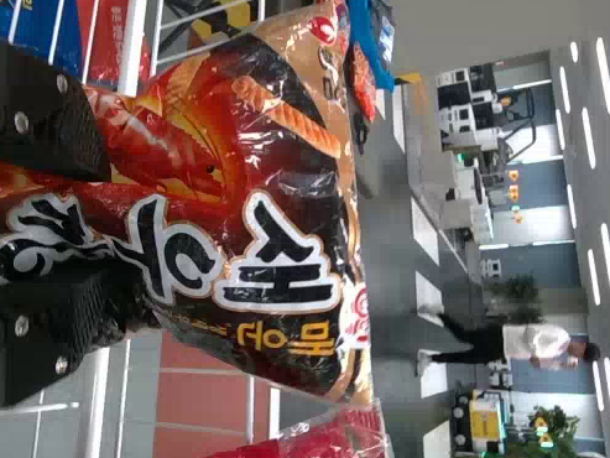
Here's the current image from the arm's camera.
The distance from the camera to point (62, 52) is 0.301 meters.
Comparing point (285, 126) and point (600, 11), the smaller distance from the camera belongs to point (285, 126).
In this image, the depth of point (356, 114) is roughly 1.454 meters.
